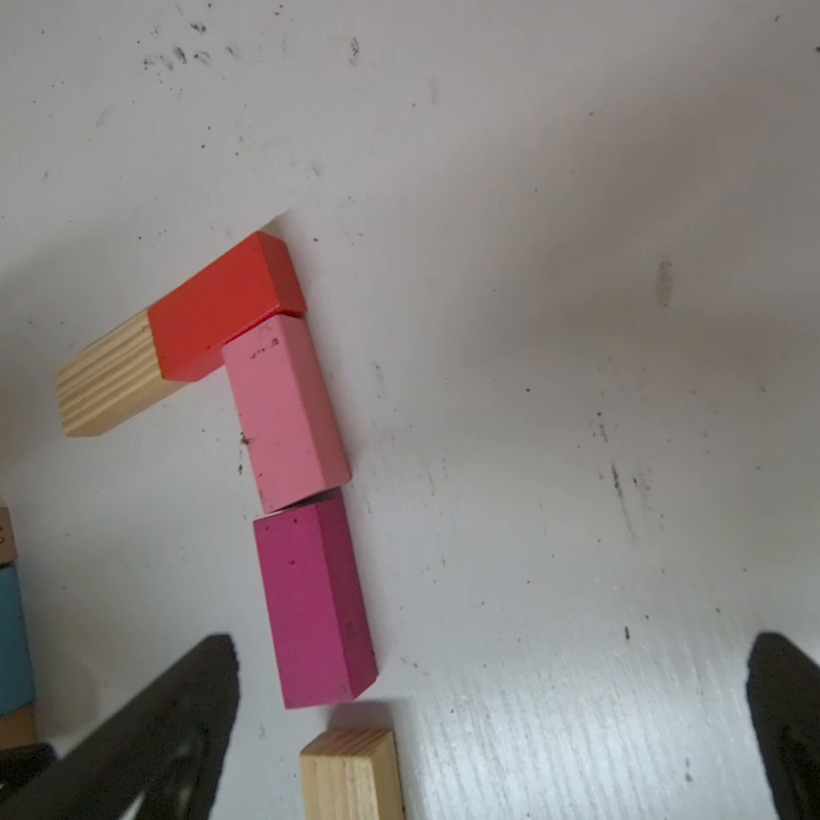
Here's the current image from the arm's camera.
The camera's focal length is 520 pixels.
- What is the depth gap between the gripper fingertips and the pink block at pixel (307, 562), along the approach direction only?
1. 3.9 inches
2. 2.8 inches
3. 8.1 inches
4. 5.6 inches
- 2. 2.8 inches
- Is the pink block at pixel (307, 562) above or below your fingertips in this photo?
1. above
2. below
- 1. above
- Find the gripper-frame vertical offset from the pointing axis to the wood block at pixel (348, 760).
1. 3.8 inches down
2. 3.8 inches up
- 1. 3.8 inches down
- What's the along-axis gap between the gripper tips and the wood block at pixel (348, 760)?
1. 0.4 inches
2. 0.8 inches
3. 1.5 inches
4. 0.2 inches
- 3. 1.5 inches
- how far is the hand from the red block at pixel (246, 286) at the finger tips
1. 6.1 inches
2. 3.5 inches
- 1. 6.1 inches
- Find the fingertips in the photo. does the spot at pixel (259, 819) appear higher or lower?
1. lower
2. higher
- 1. lower
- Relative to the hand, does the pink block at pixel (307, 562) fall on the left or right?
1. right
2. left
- 2. left
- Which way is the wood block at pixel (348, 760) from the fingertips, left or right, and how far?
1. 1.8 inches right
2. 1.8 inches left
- 2. 1.8 inches left
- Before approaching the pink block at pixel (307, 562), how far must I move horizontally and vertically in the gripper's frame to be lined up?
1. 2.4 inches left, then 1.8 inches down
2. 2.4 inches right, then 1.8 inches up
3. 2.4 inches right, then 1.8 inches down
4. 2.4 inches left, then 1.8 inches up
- 1. 2.4 inches left, then 1.8 inches down
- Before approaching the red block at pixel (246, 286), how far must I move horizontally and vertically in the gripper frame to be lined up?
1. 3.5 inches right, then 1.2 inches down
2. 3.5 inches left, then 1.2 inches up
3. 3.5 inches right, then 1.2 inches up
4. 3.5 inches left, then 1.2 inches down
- 2. 3.5 inches left, then 1.2 inches up
